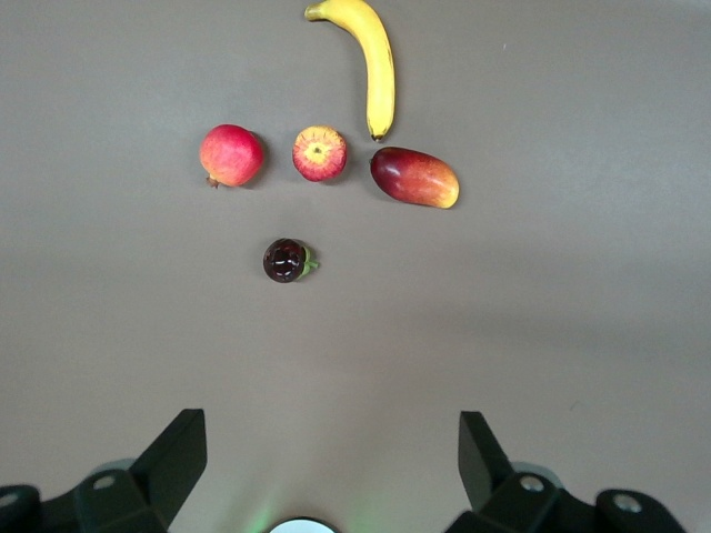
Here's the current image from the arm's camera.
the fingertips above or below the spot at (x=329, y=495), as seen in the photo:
above
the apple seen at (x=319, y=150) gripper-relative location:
left 4.0 cm; up 18.0 cm; forward 39.2 cm
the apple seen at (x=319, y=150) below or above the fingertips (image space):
above
